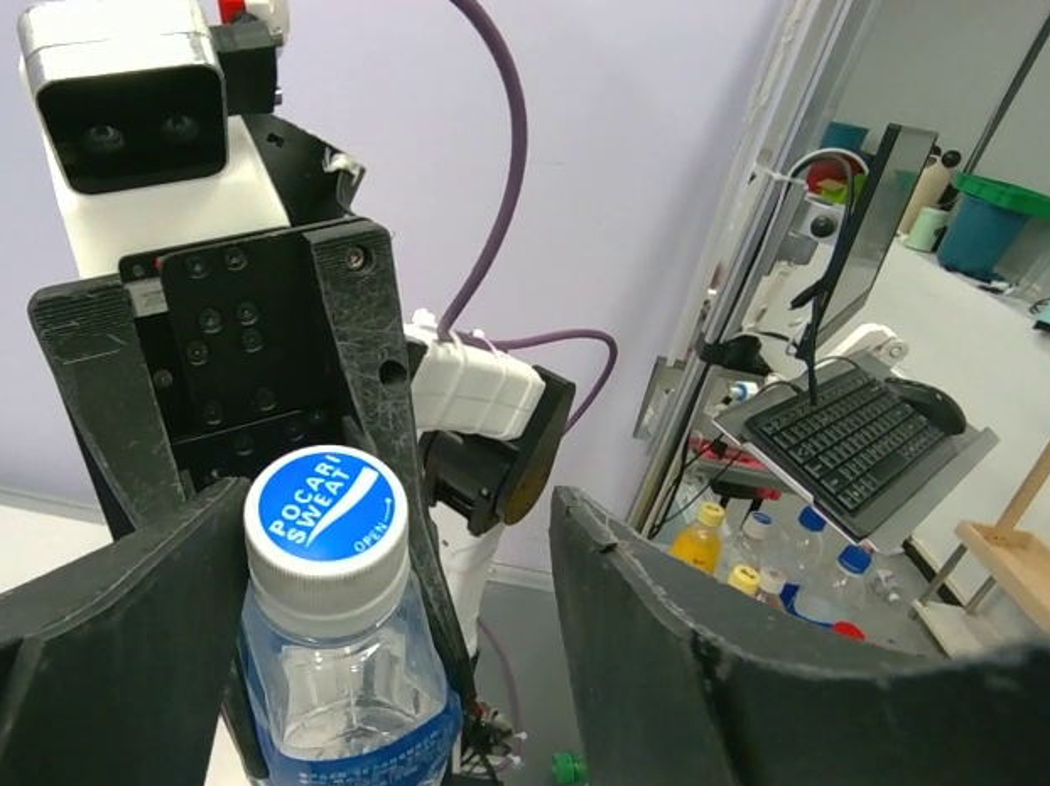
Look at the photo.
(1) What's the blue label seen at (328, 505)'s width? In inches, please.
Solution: 0.9in.
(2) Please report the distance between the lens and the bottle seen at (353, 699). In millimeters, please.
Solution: 142mm.
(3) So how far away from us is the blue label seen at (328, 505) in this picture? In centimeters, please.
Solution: 13.0cm.
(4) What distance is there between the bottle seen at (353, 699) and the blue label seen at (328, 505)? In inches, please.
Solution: 1.6in.
